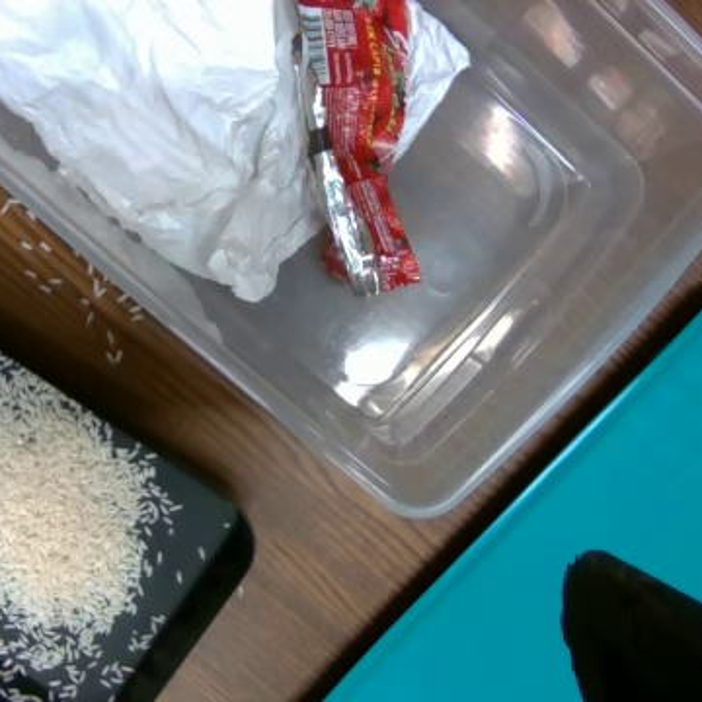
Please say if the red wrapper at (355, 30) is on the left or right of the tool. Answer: Right.
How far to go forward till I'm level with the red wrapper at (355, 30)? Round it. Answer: 8 in.
